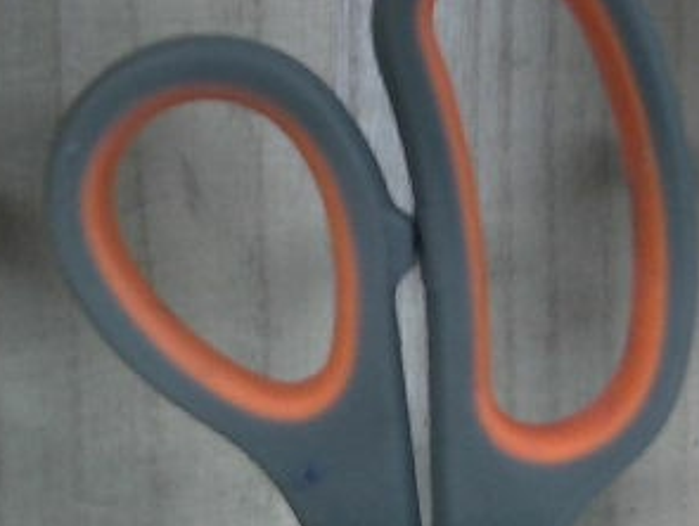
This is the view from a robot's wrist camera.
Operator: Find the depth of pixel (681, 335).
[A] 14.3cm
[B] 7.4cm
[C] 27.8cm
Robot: A
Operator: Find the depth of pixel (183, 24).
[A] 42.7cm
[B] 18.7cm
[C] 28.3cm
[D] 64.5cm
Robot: B
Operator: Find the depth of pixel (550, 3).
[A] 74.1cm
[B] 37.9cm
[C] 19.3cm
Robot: C
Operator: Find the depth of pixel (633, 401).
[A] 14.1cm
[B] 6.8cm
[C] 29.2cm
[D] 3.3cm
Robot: A
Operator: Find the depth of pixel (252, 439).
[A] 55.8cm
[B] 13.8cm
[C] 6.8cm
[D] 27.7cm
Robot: B
